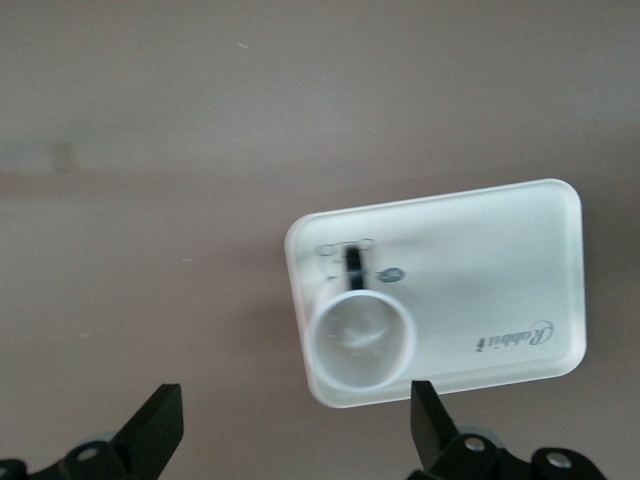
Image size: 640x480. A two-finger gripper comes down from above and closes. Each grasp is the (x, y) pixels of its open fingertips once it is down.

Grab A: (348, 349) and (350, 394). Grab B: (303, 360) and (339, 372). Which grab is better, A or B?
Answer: A

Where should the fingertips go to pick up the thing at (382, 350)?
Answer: [[296, 317], [331, 329]]

